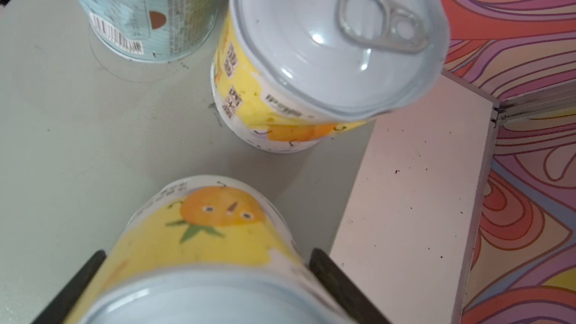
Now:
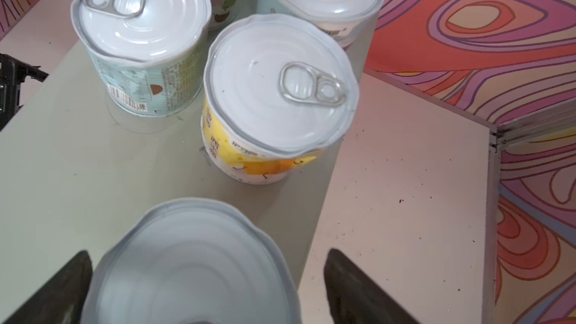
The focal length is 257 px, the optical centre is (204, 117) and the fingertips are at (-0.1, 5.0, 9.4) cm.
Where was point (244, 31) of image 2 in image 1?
out of view
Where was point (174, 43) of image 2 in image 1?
out of view
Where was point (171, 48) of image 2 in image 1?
out of view
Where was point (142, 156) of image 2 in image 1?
[136, 112]
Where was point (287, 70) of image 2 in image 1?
out of view
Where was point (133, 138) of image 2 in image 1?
[123, 87]
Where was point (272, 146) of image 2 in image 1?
[326, 103]
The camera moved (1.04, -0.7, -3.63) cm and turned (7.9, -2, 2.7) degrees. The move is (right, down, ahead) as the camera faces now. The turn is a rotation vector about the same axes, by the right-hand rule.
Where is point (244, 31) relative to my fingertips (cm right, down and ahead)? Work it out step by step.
In image 1: out of view, so can't triangulate
Depth ≈ 13.7 cm
Right of the camera ≈ 2.2 cm
Down from the camera ≈ -4.3 cm
From the fingertips = (right, down, depth) − fingertips = (2.2, -4.3, 13.7) − (-0.1, 5.0, 9.4) = (2.3, -9.3, 4.3) cm
If I closed now, would that point be between the fingertips? no
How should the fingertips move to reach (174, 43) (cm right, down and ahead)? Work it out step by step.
In image 1: out of view, so can't triangulate
Depth ≈ 13.3 cm
Right of the camera ≈ -1.5 cm
Down from the camera ≈ -3.6 cm
From the fingertips = (right, down, depth) − fingertips = (-1.5, -3.6, 13.3) − (-0.1, 5.0, 9.4) = (-1.4, -8.6, 3.9) cm
If I closed now, would that point be between the fingertips? no
